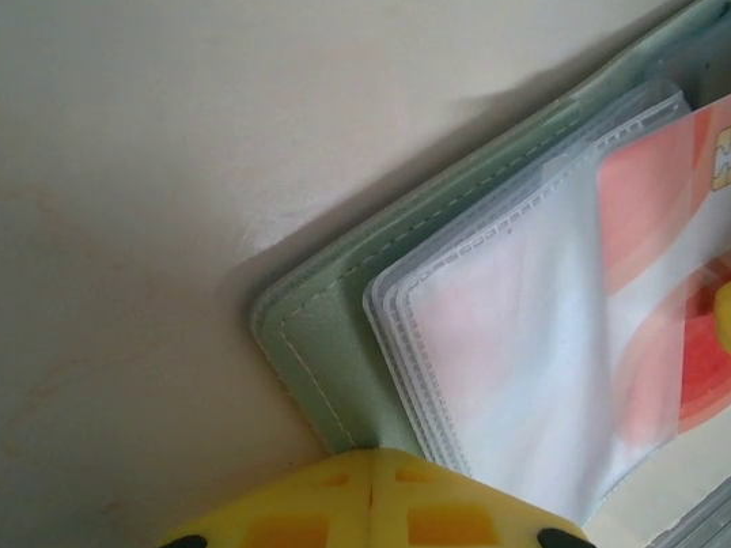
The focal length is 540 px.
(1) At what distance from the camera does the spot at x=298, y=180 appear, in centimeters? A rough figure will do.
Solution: 7 cm
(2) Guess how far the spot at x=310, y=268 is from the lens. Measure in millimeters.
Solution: 71 mm
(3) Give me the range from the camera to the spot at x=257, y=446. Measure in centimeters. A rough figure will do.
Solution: 8 cm
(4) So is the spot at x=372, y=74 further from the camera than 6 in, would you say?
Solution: No
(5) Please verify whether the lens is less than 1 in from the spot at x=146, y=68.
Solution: No
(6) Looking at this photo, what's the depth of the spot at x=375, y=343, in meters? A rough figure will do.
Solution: 0.08 m
